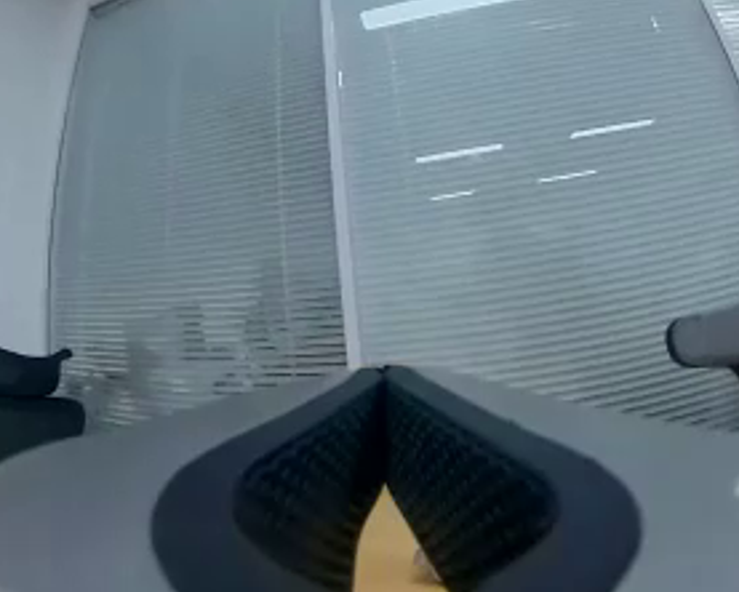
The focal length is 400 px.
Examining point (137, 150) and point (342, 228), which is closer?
point (342, 228)

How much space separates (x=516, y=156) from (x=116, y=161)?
1257mm

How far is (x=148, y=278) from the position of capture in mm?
1141

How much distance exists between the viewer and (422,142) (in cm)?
94.9

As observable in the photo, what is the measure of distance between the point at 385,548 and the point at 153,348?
854 millimetres

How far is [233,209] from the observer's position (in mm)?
1071

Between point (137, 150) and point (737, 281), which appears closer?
point (737, 281)

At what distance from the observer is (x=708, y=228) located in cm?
79.3

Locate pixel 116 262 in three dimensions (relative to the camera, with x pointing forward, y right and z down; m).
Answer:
(1.173, -0.798, -0.069)

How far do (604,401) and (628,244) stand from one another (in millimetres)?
369

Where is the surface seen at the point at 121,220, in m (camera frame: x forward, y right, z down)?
(1.169, -0.796, -0.205)

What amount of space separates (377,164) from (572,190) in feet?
1.606

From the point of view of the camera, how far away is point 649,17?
2.580ft

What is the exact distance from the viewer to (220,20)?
109.2cm

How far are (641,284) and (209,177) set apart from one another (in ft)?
3.852

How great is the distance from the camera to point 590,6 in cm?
82.6

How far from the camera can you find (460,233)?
3.067ft

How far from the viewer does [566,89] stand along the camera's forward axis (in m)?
0.859

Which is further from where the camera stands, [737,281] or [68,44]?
[68,44]

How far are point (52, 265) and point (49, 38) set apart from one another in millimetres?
1003

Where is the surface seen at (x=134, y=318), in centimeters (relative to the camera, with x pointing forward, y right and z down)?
(115.3, -70.0, 9.6)
